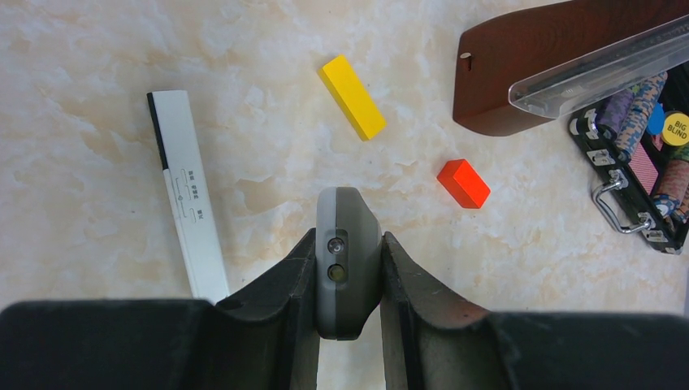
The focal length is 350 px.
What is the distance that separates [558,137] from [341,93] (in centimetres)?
32.5

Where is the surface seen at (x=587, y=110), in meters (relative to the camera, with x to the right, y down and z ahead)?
(0.309, -0.109, 0.452)

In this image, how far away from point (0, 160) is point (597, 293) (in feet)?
2.178

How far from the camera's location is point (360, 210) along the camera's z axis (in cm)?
11.2

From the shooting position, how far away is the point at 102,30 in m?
0.239

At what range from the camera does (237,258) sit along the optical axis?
27.9cm

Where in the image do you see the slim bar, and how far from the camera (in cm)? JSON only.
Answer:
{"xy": [191, 211], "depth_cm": 23.7}

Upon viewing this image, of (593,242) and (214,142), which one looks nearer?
(214,142)

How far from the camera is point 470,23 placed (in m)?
0.392

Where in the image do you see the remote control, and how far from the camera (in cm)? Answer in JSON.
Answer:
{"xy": [348, 215], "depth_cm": 11.1}

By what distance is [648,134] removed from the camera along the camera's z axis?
532mm

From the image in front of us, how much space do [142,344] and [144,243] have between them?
0.256 meters

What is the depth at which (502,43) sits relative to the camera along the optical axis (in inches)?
13.24

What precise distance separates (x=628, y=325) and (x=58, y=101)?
30.2 cm

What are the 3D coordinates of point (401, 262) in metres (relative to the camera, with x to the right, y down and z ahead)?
(0.015, 0.020, 0.105)

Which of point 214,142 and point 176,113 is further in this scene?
point 214,142

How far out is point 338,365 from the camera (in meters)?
0.319

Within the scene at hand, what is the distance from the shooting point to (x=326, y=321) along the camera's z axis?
0.105 metres

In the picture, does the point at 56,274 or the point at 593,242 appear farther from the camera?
the point at 593,242
